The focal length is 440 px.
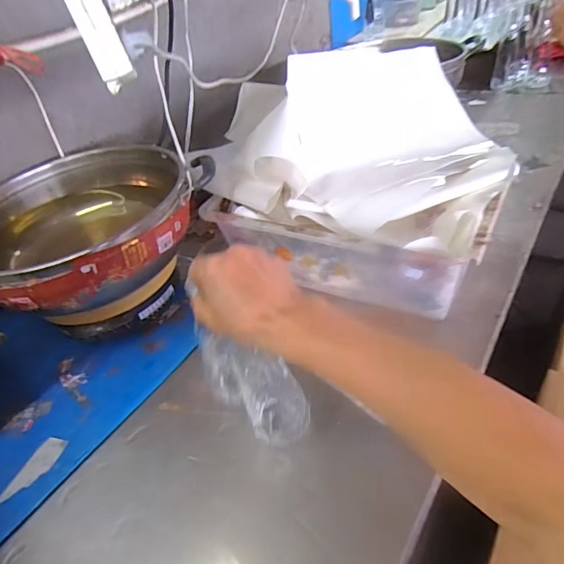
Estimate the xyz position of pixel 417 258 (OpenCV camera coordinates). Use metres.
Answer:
(0.161, -0.028, 0.520)

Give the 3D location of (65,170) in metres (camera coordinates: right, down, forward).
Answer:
(-0.349, -0.180, 0.723)

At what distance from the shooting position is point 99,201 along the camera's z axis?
0.74m

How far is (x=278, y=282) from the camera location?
0.35m

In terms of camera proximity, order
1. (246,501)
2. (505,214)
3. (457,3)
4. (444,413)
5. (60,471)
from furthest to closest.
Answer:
(457,3) → (505,214) → (60,471) → (246,501) → (444,413)

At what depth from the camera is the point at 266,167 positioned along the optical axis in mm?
744

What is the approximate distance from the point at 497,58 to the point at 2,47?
130.2 cm

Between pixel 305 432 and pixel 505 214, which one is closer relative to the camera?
pixel 305 432

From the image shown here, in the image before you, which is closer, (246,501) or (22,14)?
(246,501)

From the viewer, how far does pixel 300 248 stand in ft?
2.17

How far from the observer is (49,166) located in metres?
0.72

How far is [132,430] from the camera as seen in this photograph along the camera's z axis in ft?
1.80

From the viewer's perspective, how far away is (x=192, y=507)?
1.518 ft

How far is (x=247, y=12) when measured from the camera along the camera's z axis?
110.4cm

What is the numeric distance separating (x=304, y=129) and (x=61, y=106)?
1.478ft

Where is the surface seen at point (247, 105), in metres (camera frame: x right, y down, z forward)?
(-0.069, -0.360, 0.902)

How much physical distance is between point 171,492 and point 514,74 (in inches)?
57.73

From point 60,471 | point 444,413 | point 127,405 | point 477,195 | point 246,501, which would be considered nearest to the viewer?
point 444,413

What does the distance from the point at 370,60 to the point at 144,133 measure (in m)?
0.51

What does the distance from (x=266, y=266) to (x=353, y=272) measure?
0.30 meters

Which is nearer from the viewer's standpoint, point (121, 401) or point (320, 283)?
point (121, 401)

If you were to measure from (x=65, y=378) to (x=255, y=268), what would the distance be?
1.414 feet

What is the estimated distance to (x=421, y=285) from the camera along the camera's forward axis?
55.3cm
